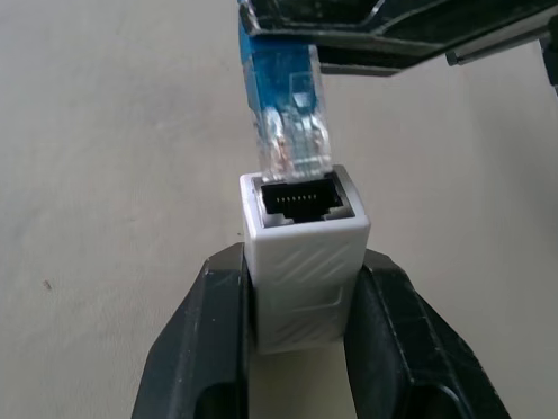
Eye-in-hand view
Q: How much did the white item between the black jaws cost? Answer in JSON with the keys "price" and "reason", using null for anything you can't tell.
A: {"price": null, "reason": "The photo shows no price, so its cost can't be told."}
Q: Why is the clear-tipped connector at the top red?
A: It isn't red; the connector is blue with a clear plastic tip.
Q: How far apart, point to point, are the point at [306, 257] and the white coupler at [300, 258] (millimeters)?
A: 1 millimeter
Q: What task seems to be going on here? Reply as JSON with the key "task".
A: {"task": "plugging a network cable connector into the socket of a coupler"}
